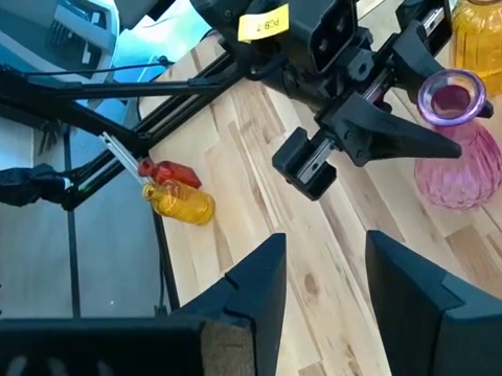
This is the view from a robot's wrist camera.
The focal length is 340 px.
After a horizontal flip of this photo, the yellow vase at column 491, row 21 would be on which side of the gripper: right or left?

left

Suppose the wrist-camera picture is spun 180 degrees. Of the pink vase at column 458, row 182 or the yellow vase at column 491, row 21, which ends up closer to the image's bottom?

the yellow vase

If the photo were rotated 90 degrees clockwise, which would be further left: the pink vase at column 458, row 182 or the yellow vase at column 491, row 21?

the pink vase

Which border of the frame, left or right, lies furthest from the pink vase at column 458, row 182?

left

